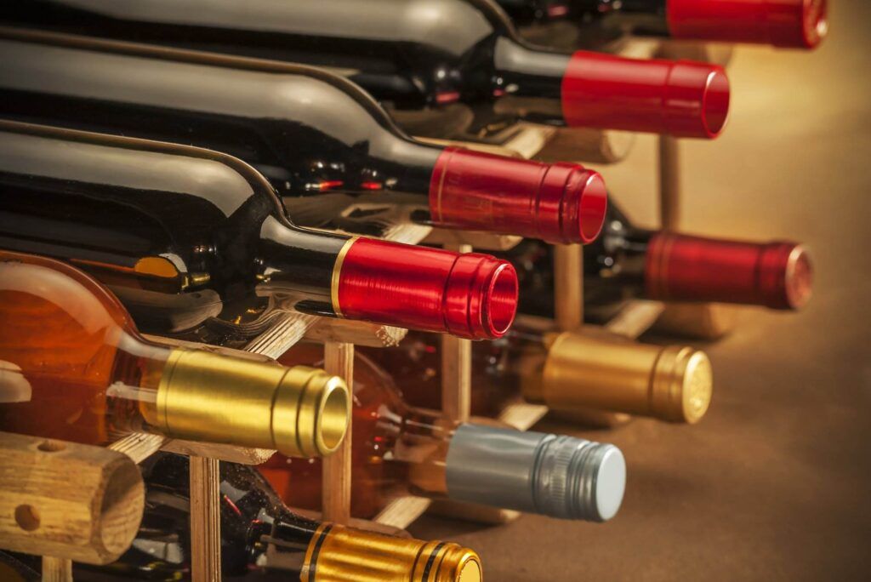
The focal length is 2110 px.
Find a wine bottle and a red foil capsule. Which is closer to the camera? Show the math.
Wine bottle: pixel (452, 459), depth ≈ 76.2 cm
Red foil capsule: pixel (425, 289), depth ≈ 64.6 cm
Compare the depths: 64.6 < 76.2
Answer: red foil capsule
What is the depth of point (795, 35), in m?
0.87
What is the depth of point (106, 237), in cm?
68.4
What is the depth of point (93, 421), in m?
0.65
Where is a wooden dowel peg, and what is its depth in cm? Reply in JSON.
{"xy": [342, 455], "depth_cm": 74.9}
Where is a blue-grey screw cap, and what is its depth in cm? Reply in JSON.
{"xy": [535, 472], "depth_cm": 74.0}
